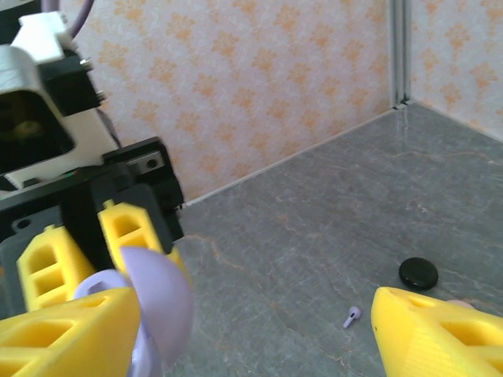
**which direction should the robot hand go, and how much, to face the lilac earbud seen at 351,316 straight on
Use centimetres. Leave out the unit. Count right and down as positive.**
[13.3, 27.3]

**With a tolerance of 2 centimeters, is the gripper pointed at the lid seen at 158,307? Answer yes or no.**
no

**I need to know whether the black round disc seen at 418,272 is less than 90 centimeters from the hand's fingertips. Answer yes or no.**
yes

**How much approach distance remains between the fingertips and the lid seen at 158,307 in centimetres? Leave out the unit.**
0.9

